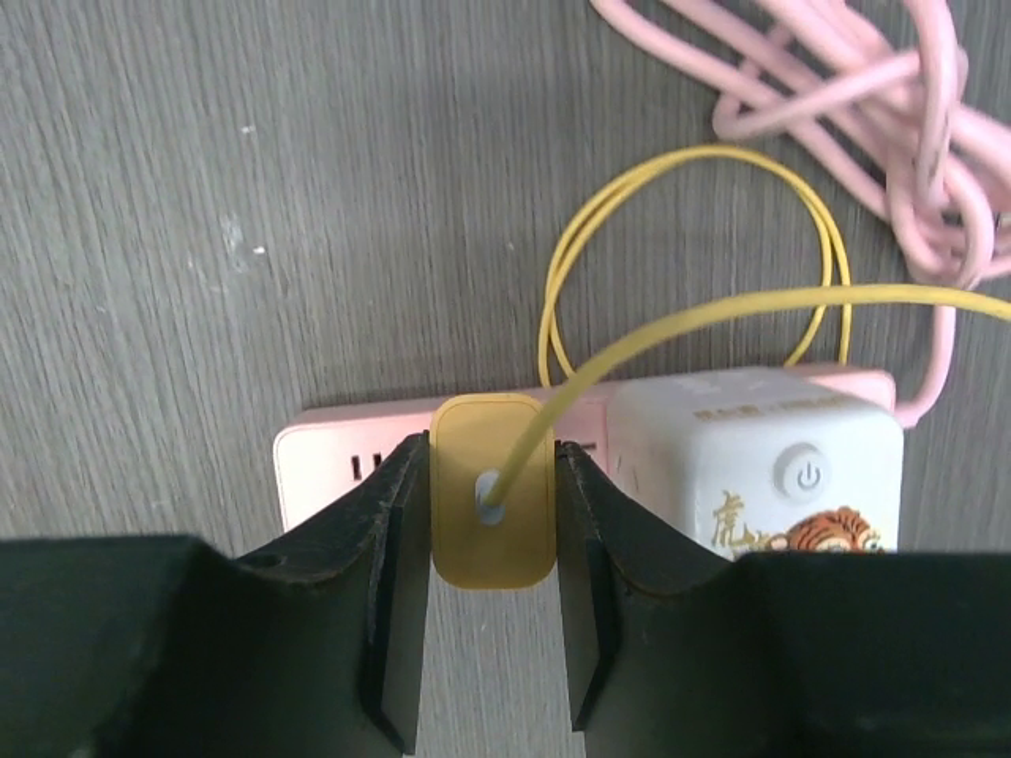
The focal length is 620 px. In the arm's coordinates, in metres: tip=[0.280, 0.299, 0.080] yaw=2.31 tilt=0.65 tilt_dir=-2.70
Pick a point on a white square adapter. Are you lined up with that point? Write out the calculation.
White square adapter: at (752, 458)
Going straight down, the gripper lands at: (496, 452)
Gap right in the image ≈ 0.062 m
Gap up in the image ≈ -0.002 m
Image right, in the arm's axes = (cos(yaw), sin(yaw)) = (cos(2.31), sin(2.31)) = (-0.674, 0.739)
Image up, in the arm's axes = (-sin(yaw), cos(yaw)) = (-0.739, -0.674)
Move = gap right · image right + gap up · image up = 0.062 · (-0.674, 0.739) + (-0.002) · (-0.739, -0.674) = (-0.040, 0.047) m
Goal = tip + move = (0.280, 0.299) + (-0.040, 0.047) = (0.240, 0.346) m
Distance to move = √((-0.040)² + 0.047²) = 0.062 m
Lined up (within 0.02 m)? 0.062 ≥ 0.02, so no
